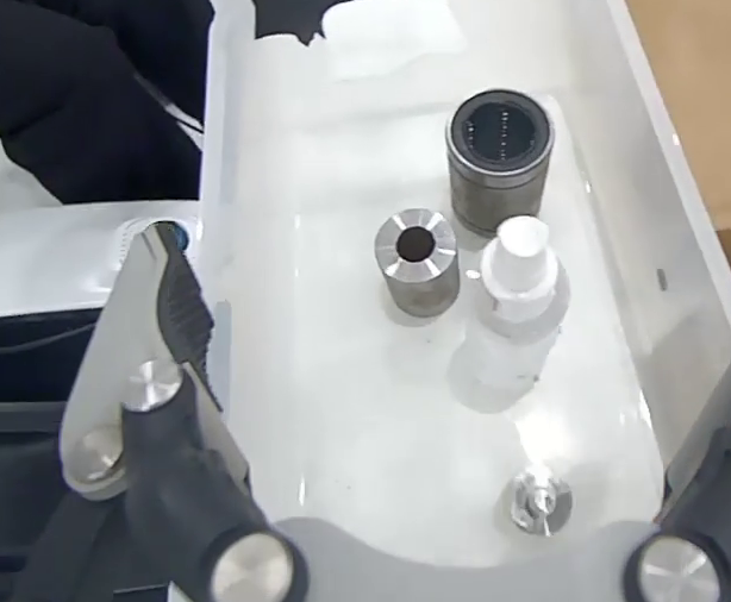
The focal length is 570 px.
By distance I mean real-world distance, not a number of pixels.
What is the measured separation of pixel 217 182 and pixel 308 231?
9.9cm

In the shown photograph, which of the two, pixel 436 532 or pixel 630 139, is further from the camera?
pixel 436 532

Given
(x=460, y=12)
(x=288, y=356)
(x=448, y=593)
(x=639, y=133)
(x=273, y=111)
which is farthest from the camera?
(x=273, y=111)

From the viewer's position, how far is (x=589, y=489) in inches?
10.33

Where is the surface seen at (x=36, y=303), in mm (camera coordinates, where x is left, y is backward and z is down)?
(311, -620, -1)

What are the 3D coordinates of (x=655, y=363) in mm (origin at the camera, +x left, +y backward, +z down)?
(-135, -260, 33)

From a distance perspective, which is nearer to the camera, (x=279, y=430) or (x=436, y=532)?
(x=436, y=532)

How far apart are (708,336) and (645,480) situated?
92mm

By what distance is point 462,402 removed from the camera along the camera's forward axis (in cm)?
28.7

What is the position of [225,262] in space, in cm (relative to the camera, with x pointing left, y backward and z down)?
(5.5, -24.0, -1.6)

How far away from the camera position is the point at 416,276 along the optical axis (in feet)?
0.848

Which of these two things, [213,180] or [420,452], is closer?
[213,180]

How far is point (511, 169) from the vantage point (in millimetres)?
245

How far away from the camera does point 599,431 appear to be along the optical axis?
0.269 metres

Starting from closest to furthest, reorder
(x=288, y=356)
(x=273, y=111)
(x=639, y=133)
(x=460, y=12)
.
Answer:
(x=639, y=133)
(x=460, y=12)
(x=288, y=356)
(x=273, y=111)

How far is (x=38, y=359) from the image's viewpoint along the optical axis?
0.633m

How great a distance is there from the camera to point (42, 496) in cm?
64.4

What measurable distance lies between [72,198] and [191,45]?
0.739 feet

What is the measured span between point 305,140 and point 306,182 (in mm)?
30

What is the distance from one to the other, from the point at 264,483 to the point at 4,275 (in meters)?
0.485

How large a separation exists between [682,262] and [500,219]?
99 mm

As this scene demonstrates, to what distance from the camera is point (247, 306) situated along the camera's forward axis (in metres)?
0.325

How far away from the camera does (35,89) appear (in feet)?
1.944
